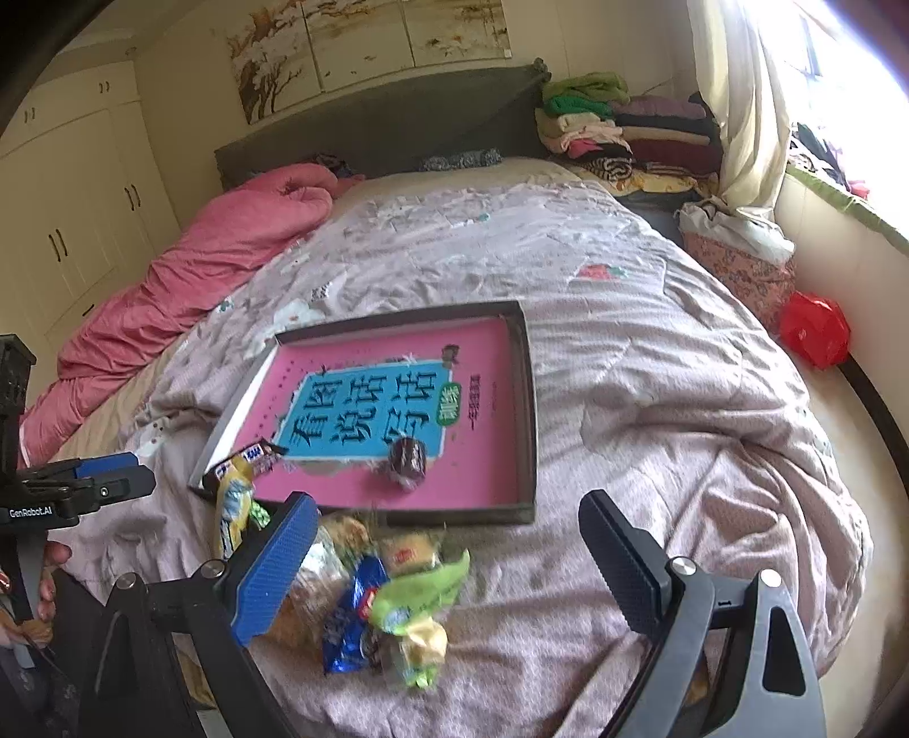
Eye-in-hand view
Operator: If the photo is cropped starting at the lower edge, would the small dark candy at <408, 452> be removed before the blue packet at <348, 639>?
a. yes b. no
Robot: b
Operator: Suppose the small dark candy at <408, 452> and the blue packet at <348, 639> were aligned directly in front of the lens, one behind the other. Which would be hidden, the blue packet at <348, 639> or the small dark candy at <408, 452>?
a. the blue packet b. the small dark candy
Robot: b
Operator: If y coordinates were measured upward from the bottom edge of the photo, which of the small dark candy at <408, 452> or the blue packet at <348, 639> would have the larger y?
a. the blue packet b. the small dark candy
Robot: b
